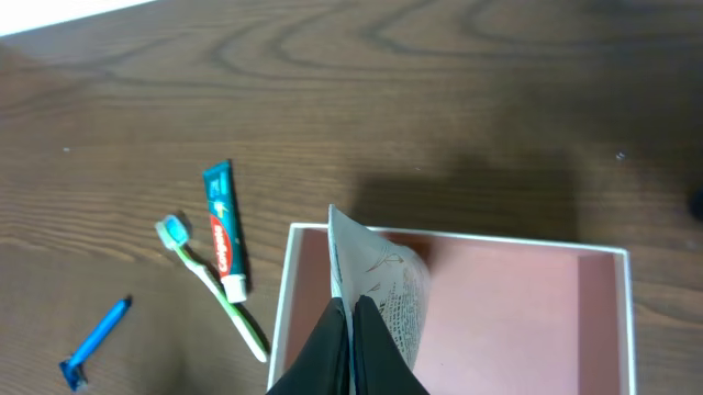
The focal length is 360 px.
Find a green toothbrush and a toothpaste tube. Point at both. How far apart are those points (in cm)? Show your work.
Green toothbrush: at (171, 230), depth ≈ 38.2 cm
Toothpaste tube: at (218, 175), depth ≈ 37.7 cm
Gap across the image ≈ 7.9 cm
Depth gap = 38.2 - 37.7 = 0.5 cm
Total distance = √(gap across the image² + depth gap²) = √(7.9² + 0.5²) = 7.9 cm
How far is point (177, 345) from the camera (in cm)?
36.5
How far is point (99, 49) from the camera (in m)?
0.509
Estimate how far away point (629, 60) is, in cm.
27.1
